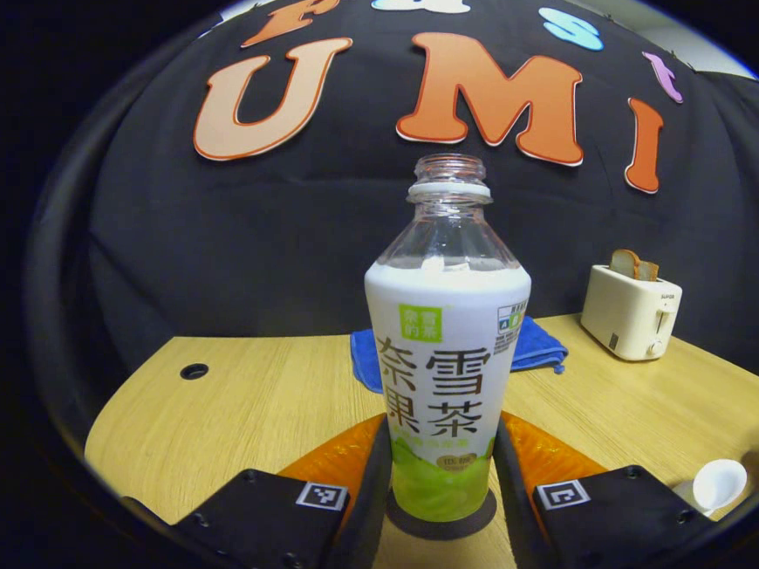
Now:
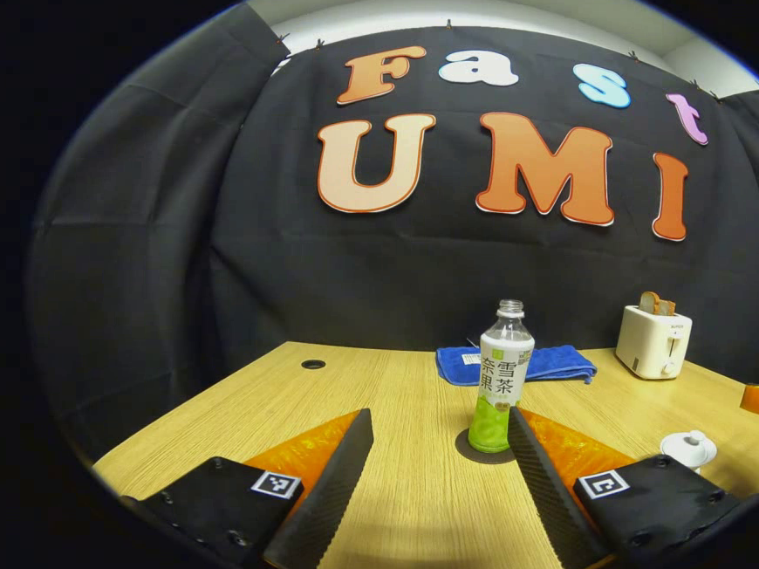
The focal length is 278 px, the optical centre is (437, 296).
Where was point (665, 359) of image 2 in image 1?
[651, 337]
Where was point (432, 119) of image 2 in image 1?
[347, 42]
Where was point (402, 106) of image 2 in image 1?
[315, 37]
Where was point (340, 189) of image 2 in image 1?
[218, 134]
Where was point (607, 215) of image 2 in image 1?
[575, 154]
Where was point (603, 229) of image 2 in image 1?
[569, 170]
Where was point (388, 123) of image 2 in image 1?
[291, 52]
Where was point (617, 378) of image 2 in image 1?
[591, 360]
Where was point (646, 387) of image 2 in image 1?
[627, 371]
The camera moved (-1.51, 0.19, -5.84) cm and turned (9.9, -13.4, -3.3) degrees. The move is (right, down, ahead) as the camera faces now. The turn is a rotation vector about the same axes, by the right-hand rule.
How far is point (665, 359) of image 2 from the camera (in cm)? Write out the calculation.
In image 1: (651, 337)
Lens distortion: too large to triangulate
Depth by eye ≈ 14.5 cm
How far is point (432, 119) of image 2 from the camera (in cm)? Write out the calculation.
In image 1: (347, 42)
Lens distortion: too large to triangulate
Depth by eye ≈ 19.3 cm
